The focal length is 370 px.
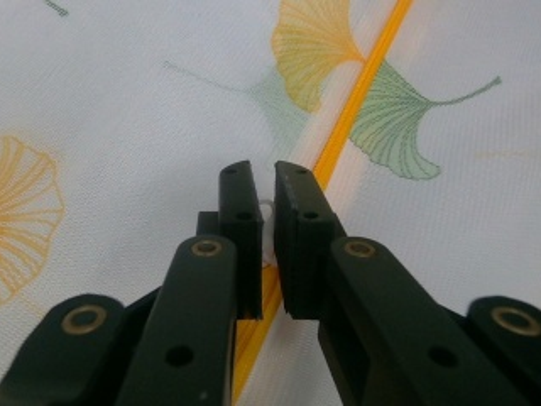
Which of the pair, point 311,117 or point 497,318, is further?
point 311,117

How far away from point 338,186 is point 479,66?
3.11 inches

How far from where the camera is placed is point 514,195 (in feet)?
0.448

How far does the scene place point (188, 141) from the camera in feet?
0.377

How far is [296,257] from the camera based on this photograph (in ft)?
0.260

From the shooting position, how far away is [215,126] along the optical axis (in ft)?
0.388

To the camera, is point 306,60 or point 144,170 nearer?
point 144,170

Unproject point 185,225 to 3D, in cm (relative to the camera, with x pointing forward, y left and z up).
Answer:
(10.9, 2.6, -0.7)

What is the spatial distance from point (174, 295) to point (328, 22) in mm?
117

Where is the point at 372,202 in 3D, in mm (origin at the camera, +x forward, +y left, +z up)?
(122, -33, 0)

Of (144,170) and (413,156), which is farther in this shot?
(413,156)

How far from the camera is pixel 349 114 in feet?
0.425

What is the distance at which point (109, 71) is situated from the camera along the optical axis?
0.114 m

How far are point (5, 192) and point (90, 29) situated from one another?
59mm

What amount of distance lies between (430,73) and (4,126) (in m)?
0.146

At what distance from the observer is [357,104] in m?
0.131

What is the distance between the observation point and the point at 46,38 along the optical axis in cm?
11.2

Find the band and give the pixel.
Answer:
[362, 83]
